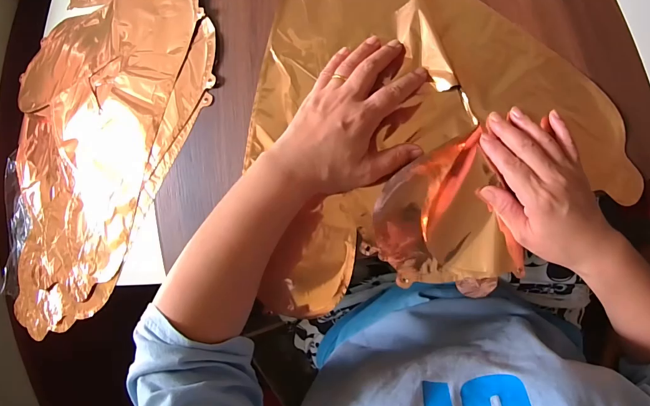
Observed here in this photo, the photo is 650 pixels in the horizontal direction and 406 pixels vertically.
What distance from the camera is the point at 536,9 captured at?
0.310m

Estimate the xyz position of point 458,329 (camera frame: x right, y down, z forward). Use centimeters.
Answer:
(13.5, 14.3, 38.4)

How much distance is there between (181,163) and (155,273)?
128 millimetres

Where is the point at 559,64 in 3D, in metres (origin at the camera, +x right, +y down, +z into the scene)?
(0.226, -0.131, 0.303)

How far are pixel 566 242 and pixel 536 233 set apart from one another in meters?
0.026

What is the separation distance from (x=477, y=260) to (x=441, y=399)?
12.8 centimetres

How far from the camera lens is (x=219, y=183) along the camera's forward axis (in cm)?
38.3

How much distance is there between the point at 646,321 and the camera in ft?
0.797

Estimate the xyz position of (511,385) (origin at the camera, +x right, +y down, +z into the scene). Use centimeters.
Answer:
(12.5, 14.2, 23.7)

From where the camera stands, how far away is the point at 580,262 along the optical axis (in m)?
0.265

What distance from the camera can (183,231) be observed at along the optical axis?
1.283ft

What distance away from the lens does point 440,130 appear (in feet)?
1.091

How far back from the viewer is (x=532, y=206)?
27.0 centimetres

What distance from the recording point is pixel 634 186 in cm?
28.3

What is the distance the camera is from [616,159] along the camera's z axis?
28.8 centimetres
